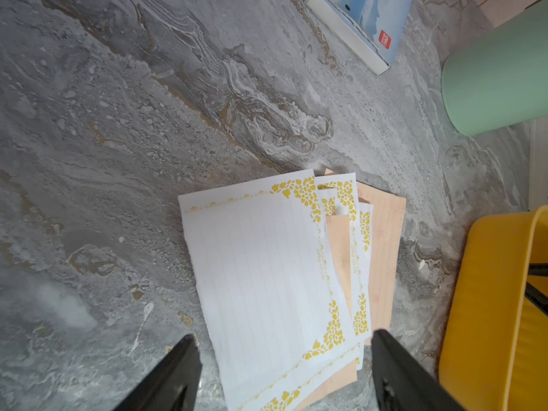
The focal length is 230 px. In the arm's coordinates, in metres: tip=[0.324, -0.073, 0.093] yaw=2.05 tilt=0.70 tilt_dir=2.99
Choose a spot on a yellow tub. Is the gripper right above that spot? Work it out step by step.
Yellow tub: pixel (509, 354)
Spot straight below the gripper: (239, 296)
Error right in the picture ≈ 0.228 m
Error up in the picture ≈ -0.061 m
Picture right, in the arm's axes = (cos(yaw), sin(yaw)) = (cos(2.05), sin(2.05)) = (-0.461, 0.887)
Picture up, in the arm's axes = (-sin(yaw), cos(yaw)) = (-0.887, -0.461)
Move = error right × picture right + error up × picture up = 0.228 × (-0.461, 0.887) + (-0.061) × (-0.887, -0.461) = (-0.051, 0.230) m
New position = tip + move = (0.324, -0.073) + (-0.051, 0.230) = (0.273, 0.157) m
Distance to move = √((-0.051)² + 0.230²) = 0.236 m
Lined up (within 0.02 m)? 0.236 ≥ 0.02, so no
